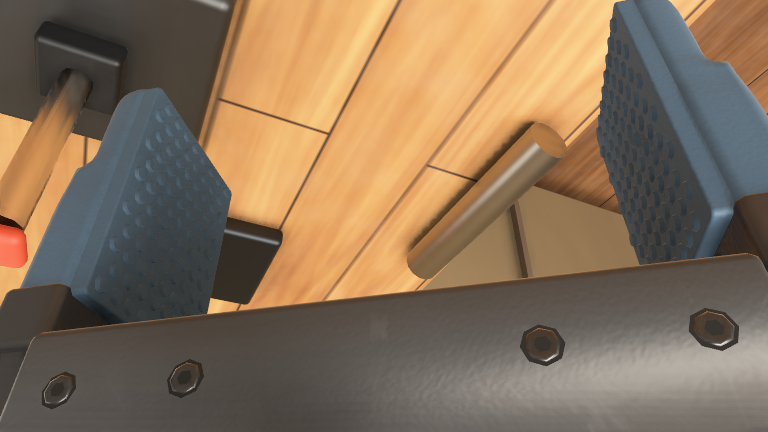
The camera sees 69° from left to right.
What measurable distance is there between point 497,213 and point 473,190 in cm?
2.9

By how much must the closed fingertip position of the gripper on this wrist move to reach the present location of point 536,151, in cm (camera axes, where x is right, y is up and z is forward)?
(11.5, 2.5, 29.6)

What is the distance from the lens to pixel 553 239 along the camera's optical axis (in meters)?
1.426

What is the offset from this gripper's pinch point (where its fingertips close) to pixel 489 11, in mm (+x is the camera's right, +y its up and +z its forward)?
(68, 111, 236)

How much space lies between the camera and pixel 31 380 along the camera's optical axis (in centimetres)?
7.3

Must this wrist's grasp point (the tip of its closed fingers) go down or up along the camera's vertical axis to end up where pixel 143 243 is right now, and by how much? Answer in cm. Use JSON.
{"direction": "down", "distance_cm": 2.9}

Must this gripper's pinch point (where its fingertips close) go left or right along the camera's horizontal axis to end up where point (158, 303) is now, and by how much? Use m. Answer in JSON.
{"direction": "left", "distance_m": 0.046}

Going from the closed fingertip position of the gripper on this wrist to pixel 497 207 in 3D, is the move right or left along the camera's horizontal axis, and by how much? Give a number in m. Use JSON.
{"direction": "right", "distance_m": 0.095}

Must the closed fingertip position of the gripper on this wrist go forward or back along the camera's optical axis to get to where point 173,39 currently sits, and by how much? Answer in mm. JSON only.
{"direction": "forward", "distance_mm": 223}

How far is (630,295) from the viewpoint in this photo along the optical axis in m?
0.063

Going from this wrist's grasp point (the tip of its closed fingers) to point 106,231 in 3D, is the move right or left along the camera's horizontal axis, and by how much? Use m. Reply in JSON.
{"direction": "left", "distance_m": 0.050}

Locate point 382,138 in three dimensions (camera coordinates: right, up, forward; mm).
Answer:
(-1, 64, 456)

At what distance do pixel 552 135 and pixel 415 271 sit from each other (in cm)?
19.7

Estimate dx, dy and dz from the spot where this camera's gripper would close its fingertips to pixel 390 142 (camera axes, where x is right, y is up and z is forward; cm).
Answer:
(0.4, 3.7, 33.1)

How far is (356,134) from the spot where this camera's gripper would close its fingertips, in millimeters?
327

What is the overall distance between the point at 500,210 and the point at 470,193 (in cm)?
3.0

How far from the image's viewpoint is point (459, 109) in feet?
1.418

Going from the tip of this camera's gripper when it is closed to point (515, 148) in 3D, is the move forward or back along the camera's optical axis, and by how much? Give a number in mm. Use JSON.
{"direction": "forward", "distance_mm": 312}

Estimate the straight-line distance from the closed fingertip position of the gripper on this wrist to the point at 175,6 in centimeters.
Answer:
26.1

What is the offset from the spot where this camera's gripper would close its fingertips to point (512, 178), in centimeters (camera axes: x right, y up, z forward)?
(10.2, 0.6, 31.8)
